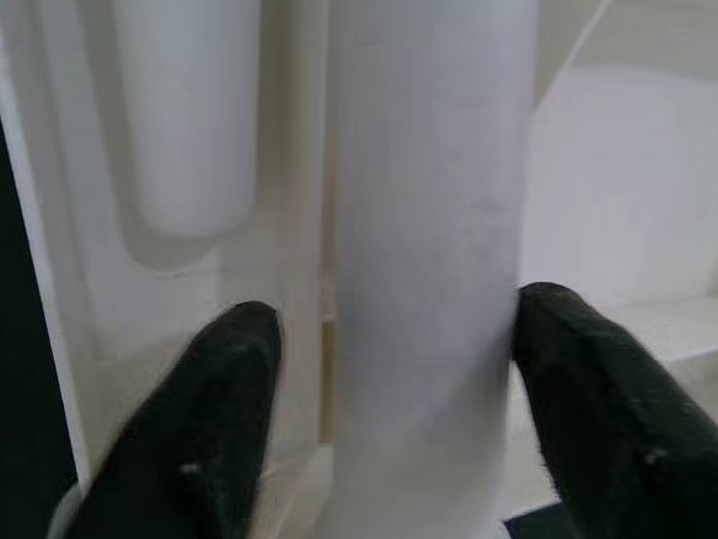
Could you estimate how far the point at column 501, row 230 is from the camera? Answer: 8.6 cm.
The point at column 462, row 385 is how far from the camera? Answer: 9.1 cm.
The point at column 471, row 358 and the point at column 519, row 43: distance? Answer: 5.4 cm.
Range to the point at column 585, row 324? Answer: 8.0 cm.
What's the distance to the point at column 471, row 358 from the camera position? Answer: 9.0 cm.
